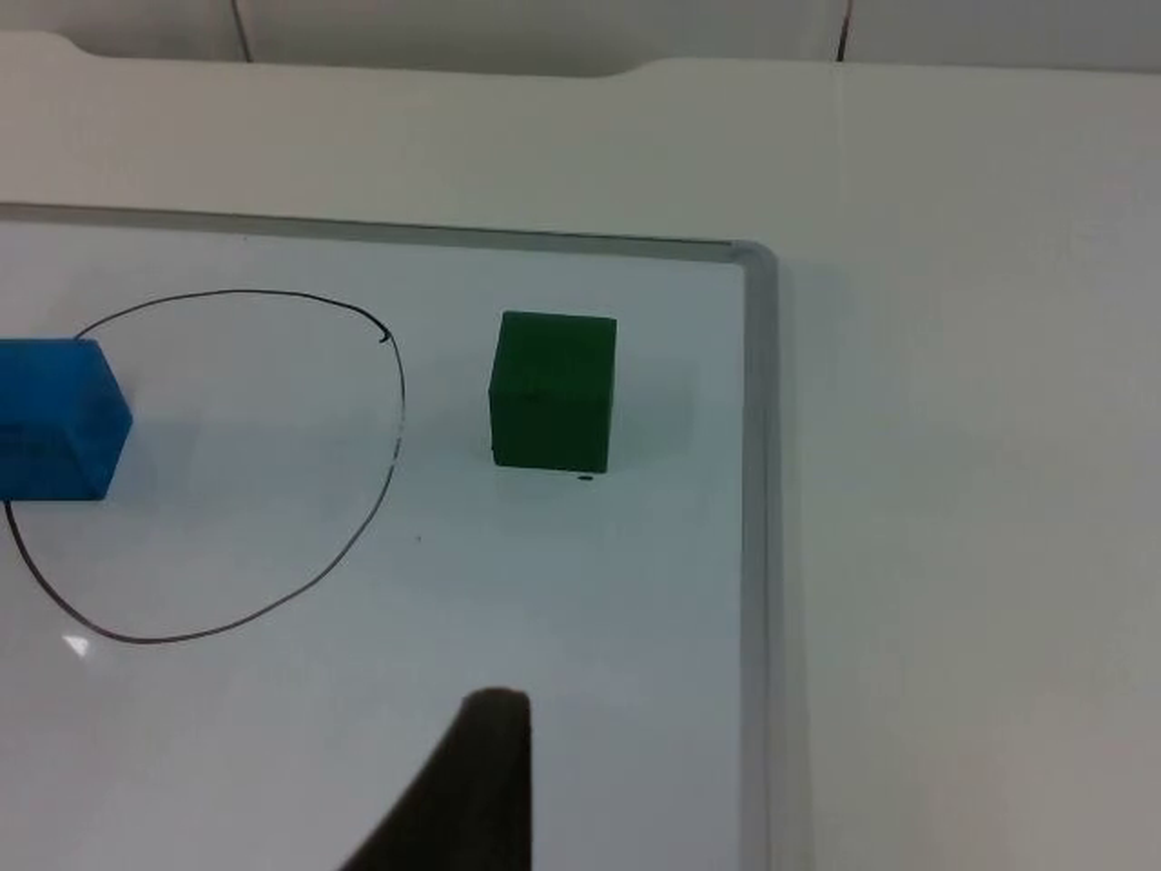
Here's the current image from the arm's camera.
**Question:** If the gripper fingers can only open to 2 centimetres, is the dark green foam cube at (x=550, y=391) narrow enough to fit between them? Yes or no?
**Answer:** no

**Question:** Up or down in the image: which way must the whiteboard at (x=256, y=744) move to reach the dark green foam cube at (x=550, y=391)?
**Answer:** up

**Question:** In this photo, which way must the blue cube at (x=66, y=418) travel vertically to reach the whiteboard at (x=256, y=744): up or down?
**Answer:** down

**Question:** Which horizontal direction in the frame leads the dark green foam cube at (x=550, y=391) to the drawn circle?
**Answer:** left

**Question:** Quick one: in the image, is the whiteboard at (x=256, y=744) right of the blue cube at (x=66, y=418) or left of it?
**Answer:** right

